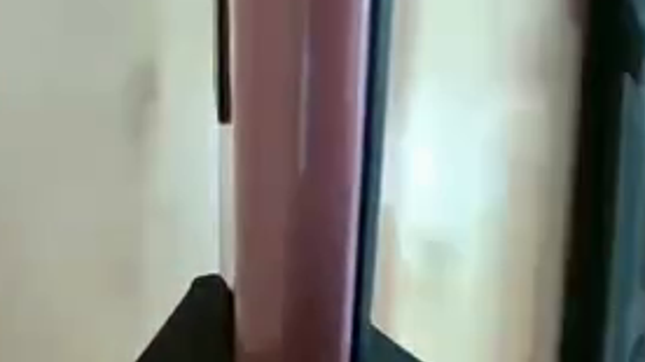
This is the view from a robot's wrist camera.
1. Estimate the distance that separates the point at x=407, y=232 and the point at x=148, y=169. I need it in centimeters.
10.1 cm
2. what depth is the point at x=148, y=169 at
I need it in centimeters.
17.7 cm
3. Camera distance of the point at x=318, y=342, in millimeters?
67 mm
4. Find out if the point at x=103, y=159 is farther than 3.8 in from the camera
yep
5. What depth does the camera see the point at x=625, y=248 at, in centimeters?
34.7 cm
